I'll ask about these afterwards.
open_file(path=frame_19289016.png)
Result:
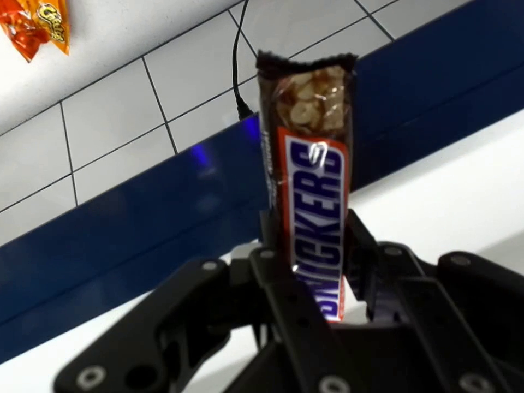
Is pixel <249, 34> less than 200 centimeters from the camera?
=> yes
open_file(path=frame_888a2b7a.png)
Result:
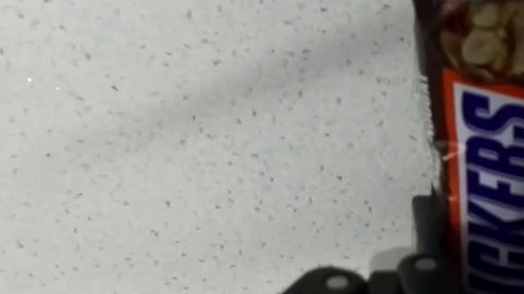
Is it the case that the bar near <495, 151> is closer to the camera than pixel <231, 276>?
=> yes
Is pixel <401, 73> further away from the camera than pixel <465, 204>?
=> yes
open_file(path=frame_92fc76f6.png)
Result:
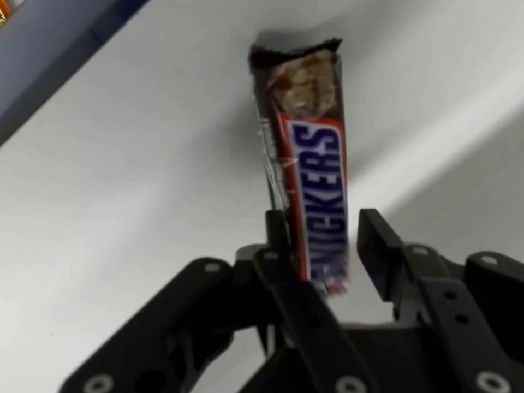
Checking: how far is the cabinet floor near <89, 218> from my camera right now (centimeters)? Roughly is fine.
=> 16 centimeters
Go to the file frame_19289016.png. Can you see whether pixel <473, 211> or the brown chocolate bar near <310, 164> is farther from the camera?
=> pixel <473, 211>
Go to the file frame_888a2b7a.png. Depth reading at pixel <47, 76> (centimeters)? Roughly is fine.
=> 30 centimeters
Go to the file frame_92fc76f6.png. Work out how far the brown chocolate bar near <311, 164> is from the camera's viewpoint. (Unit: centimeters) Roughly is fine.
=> 14 centimeters
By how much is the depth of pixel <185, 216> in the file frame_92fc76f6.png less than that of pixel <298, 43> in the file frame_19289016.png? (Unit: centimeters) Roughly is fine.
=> 52 centimeters
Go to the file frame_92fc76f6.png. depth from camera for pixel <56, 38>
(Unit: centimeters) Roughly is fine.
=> 13 centimeters
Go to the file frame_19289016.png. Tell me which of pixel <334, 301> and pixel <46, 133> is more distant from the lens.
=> pixel <46, 133>
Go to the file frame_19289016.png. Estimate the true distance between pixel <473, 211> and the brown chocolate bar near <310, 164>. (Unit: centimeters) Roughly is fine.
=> 21 centimeters
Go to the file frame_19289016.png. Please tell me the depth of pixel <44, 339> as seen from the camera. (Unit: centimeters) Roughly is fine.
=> 20 centimeters
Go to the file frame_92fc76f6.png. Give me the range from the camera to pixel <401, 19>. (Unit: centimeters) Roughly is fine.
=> 17 centimeters
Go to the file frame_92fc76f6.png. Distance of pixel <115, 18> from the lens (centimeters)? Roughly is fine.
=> 12 centimeters
